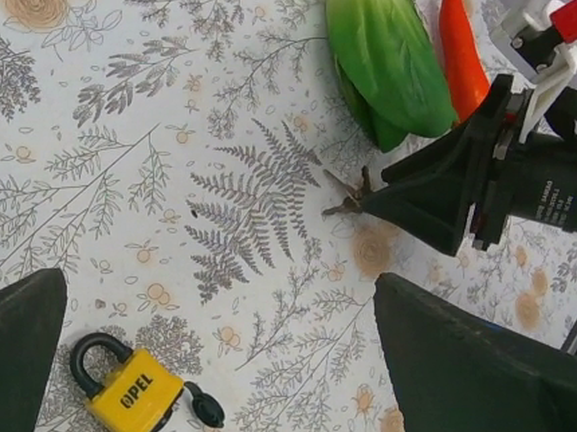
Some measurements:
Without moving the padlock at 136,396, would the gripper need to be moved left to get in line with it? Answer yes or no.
Yes

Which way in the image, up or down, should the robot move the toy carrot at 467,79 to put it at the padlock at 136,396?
Down

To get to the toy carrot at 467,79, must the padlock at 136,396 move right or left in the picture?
Right

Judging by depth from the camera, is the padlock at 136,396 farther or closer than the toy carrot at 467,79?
Closer

